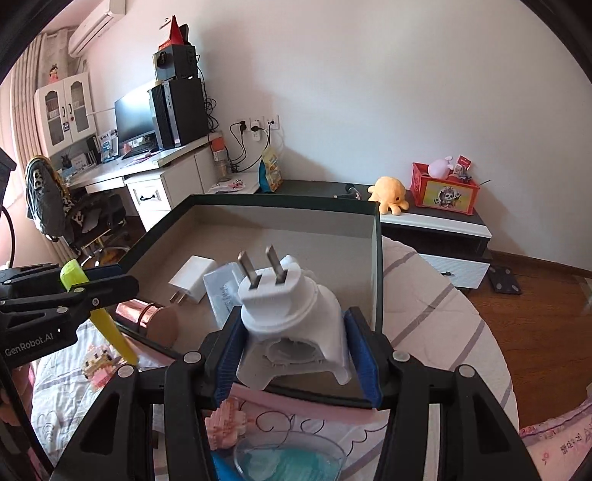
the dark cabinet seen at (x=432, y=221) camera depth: 36in
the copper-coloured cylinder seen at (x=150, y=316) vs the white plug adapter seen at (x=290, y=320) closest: the white plug adapter
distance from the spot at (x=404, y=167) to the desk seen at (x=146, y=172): 52in
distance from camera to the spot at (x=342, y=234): 12in
